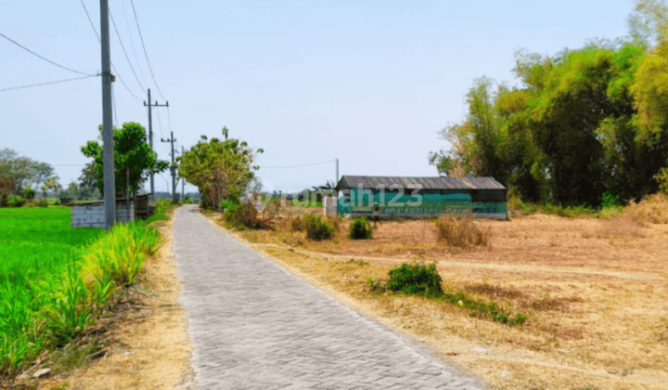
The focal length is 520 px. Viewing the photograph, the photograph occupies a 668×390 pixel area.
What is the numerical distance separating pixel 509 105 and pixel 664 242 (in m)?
32.2

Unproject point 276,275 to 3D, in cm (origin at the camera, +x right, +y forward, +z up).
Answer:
(-126, 1142, -175)

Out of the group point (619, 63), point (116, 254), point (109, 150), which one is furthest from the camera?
point (619, 63)

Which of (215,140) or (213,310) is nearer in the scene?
(213,310)

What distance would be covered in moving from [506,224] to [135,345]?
3032cm

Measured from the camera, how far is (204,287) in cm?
983

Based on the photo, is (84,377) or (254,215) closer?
(84,377)

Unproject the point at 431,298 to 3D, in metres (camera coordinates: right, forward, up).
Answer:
(1.68, 9.02, -1.78)

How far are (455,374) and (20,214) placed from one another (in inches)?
1610

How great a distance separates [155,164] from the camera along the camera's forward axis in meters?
34.6

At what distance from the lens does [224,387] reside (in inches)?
177

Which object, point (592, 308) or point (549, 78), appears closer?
point (592, 308)

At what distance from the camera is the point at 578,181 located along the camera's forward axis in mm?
43062

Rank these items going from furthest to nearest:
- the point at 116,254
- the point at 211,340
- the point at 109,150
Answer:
1. the point at 109,150
2. the point at 116,254
3. the point at 211,340

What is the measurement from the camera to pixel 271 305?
319 inches

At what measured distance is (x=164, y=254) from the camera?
1519cm

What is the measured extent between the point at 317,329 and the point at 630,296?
21.9 feet

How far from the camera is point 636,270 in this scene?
43.9 ft

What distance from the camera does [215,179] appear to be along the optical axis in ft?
173

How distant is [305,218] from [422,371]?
1710 centimetres

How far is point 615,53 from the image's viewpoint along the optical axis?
41375 mm

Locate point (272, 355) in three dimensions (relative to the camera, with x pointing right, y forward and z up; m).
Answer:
(-0.64, 5.47, -1.67)

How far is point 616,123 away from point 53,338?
1577 inches
